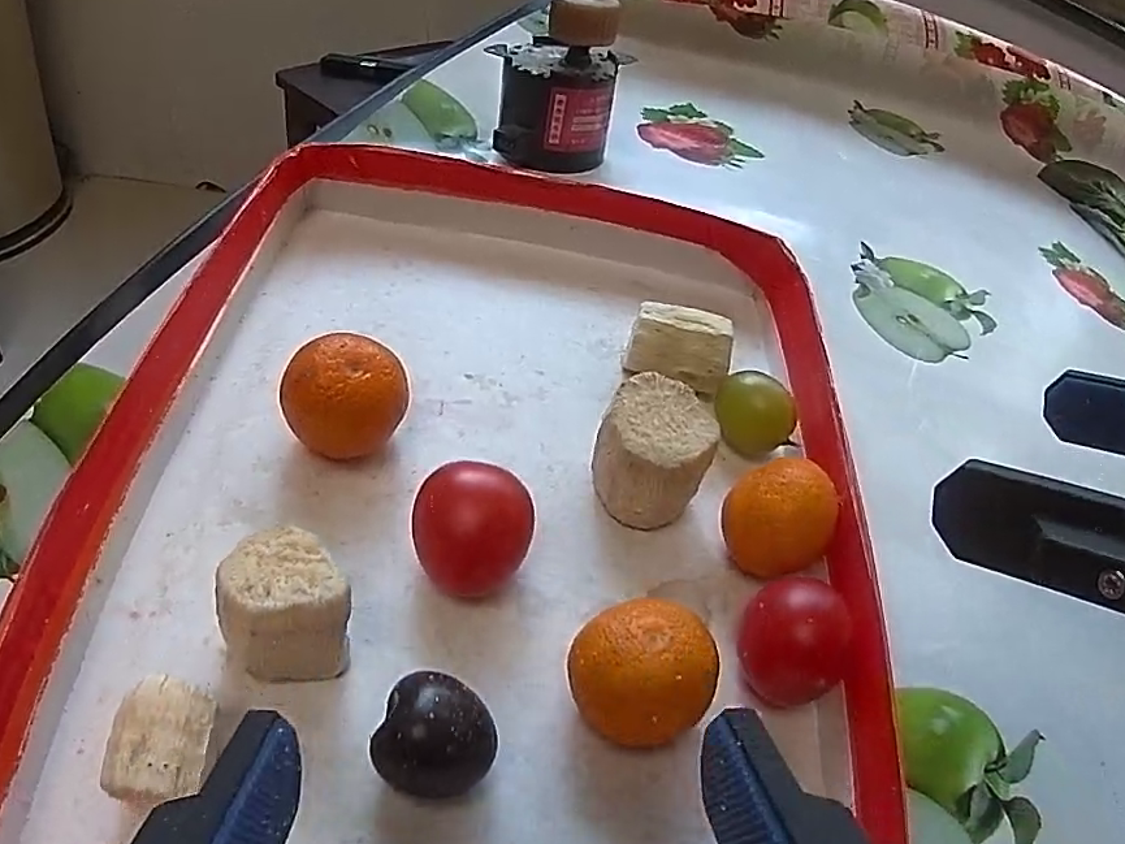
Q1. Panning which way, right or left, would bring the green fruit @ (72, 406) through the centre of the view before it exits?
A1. left

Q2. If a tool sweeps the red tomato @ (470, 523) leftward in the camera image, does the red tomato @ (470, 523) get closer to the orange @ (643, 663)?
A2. no

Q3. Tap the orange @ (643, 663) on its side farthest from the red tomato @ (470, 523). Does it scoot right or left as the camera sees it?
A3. left

